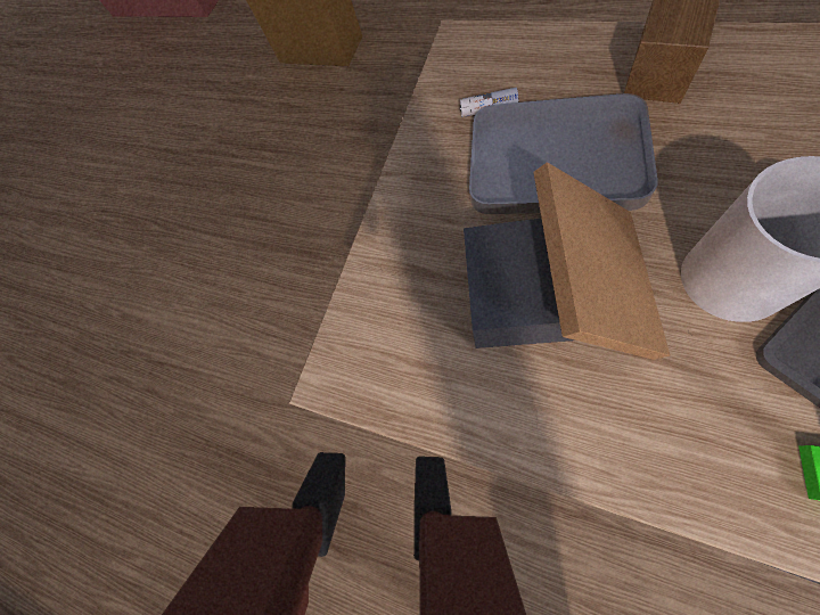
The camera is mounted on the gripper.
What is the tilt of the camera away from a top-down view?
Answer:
24°.
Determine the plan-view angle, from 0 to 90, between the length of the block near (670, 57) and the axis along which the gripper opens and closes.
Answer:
70°.
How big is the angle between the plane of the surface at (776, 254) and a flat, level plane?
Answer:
90°.
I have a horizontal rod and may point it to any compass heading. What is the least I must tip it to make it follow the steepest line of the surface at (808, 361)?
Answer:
0°.
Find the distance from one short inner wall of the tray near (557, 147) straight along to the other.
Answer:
18.7 cm.
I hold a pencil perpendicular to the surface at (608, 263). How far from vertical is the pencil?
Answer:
46°.
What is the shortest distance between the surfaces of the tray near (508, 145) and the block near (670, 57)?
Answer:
1.5 cm.
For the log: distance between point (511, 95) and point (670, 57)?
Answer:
16.3 cm.
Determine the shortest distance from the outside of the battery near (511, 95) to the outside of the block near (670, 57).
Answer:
12.0 cm.
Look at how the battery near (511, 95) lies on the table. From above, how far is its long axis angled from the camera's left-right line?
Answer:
4°.
